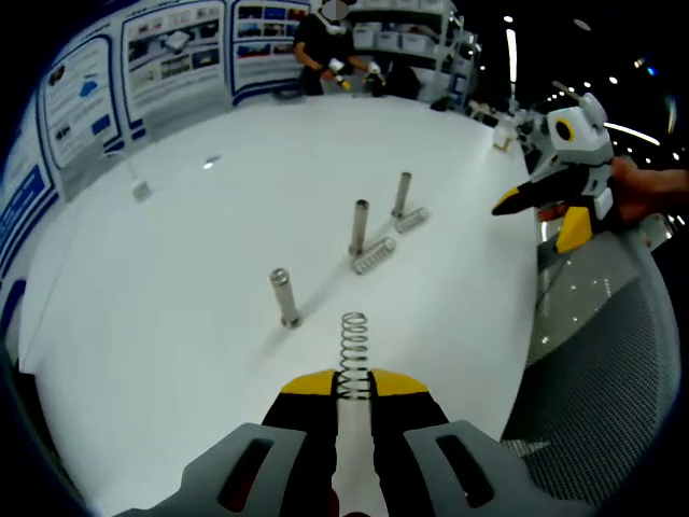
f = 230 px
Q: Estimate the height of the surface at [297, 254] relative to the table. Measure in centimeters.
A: about 0.0 centimetres
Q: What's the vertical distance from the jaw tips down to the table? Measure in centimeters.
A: about 4.1 centimetres
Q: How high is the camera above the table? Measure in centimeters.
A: about 16.6 centimetres
